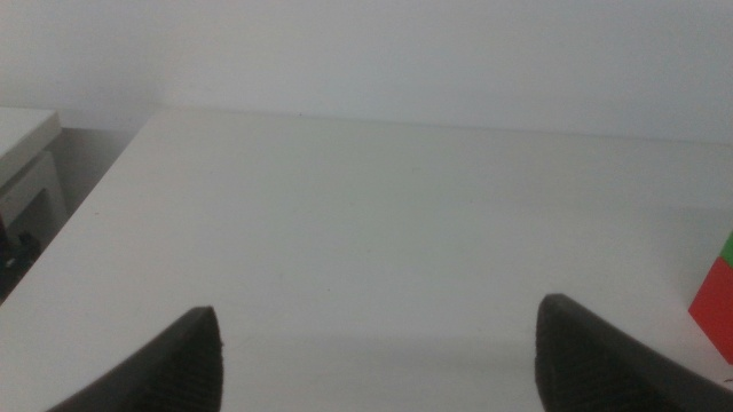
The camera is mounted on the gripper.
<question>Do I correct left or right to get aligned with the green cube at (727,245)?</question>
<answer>Right.</answer>
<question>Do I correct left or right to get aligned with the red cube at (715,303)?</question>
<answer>Right.</answer>
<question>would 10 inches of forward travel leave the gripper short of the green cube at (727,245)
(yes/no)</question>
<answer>No.</answer>
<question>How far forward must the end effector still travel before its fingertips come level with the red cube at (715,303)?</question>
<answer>About 18.8 centimeters.</answer>
